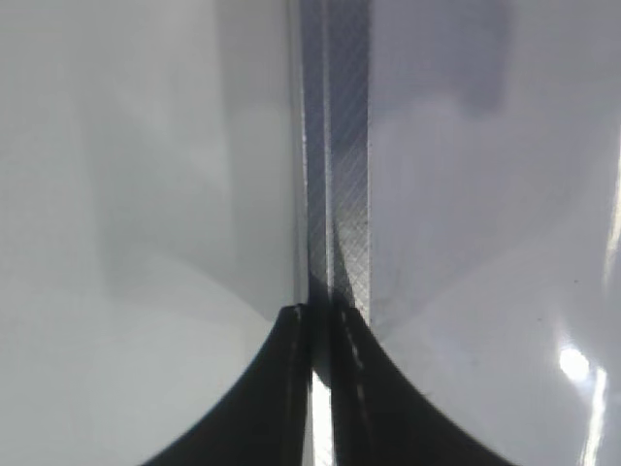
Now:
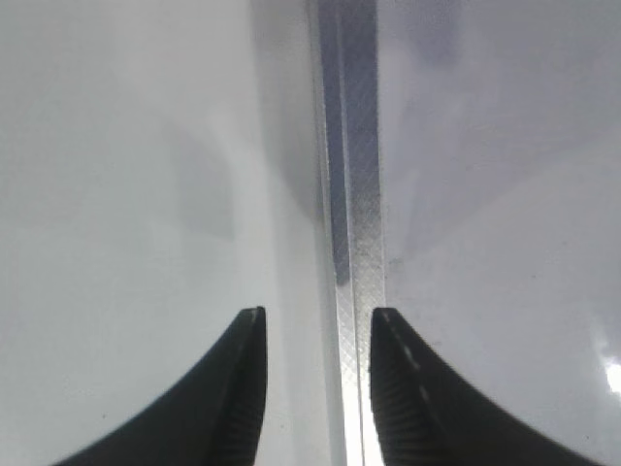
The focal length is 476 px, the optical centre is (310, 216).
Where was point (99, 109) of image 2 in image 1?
[12, 106]
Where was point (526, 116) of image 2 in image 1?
[545, 134]
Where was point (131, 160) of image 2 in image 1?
[55, 172]
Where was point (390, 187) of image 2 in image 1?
[380, 214]
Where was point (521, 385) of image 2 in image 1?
[515, 435]
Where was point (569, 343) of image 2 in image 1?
[570, 390]
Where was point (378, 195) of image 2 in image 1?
[366, 223]
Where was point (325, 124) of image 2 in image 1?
[304, 136]
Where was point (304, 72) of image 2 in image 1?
[279, 69]
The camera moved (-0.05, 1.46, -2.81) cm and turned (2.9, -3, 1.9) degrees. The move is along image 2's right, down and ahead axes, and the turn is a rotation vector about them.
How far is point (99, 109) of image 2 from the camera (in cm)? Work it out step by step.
Match in image 1: (12, 106)
Lens distortion: small
With the camera's turn undone = (12, 106) rotated by (-2.9, 3, -1.9) degrees = (45, 143)
Parallax in x = 45 - 99 = -54 px
Pixels from centre = 45 - 310 = -265 px
Depth = (focal length · move right - pixels from centre · move ahead) / parallax = (476 · (-0.05) - (-265) · (-2.81)) / (-54) = (-23.8 - 744.65) / (-54) = -768.45 / (-54) = 14.2 cm
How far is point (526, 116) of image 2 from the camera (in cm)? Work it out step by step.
Match in image 1: (545, 134)
Lens distortion: small
With the camera's turn undone = (545, 134) rotated by (-2.9, 3, -1.9) degrees = (572, 148)
Parallax in x = 572 - 526 = 46 px
Pixels from centre = 572 - 310 = 262 px
Depth = (focal length · move right - pixels from centre · move ahead) / parallax = (476 · (-0.05) - 262 · (-2.81)) / 46 = (-23.8 - (-736.22)) / 46 = 712.42 / 46 = 15.5 cm
